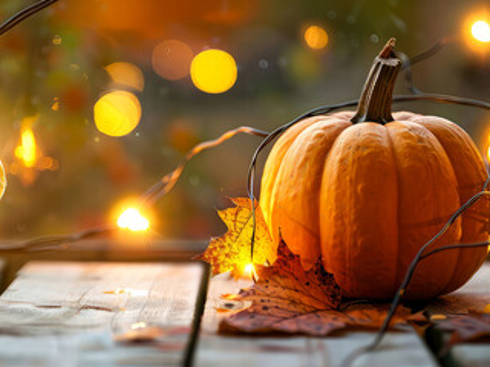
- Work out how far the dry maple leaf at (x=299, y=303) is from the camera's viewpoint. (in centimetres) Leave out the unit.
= 67
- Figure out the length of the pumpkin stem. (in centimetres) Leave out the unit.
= 6
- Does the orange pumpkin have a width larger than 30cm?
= No.
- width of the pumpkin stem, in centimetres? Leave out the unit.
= 2
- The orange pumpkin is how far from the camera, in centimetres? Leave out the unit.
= 67
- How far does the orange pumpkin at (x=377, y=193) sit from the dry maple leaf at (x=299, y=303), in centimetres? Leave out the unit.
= 9
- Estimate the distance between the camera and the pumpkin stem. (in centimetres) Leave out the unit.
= 71
